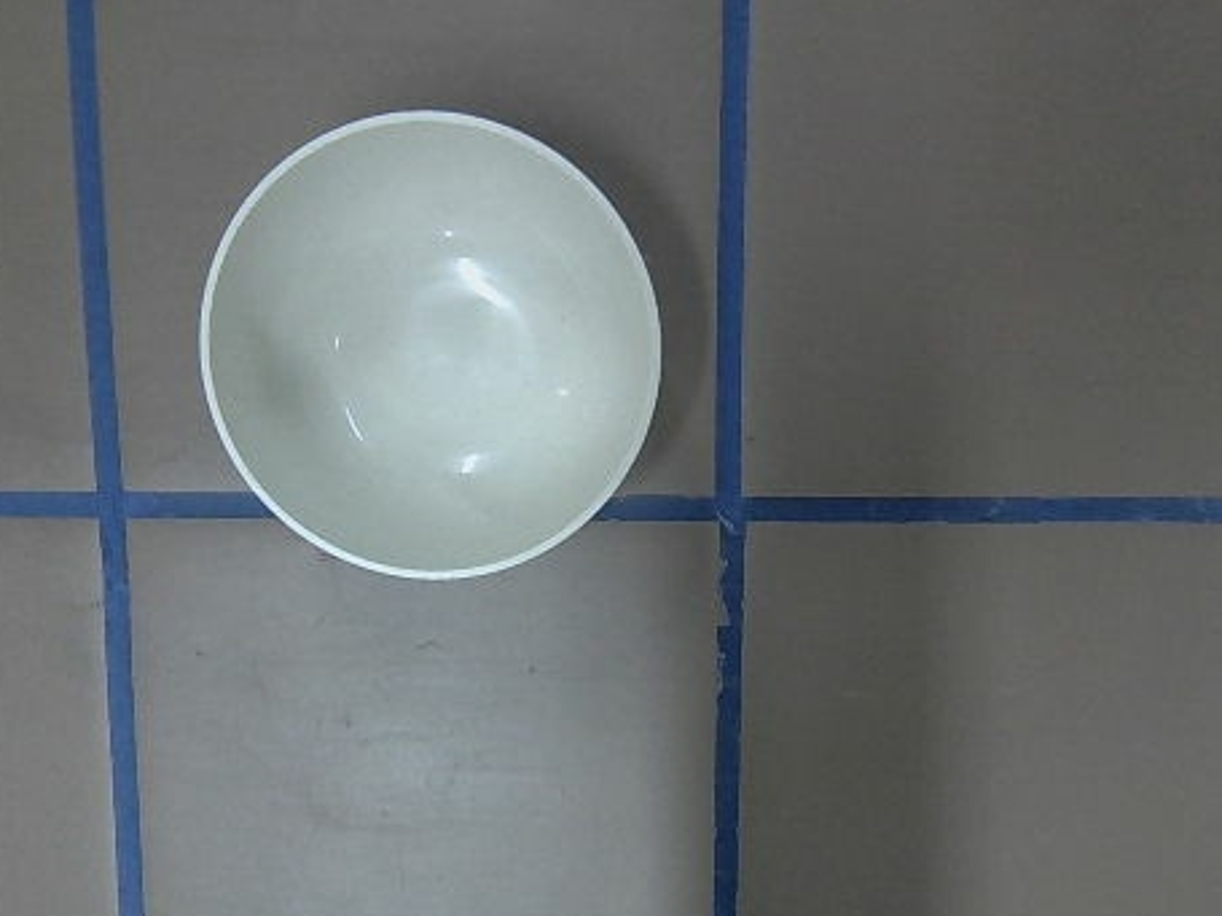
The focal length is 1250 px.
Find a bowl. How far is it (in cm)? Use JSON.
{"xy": [428, 315], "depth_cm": 47.3}
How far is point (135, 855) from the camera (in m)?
0.503
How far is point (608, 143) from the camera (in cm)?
47.0
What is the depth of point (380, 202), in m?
0.444
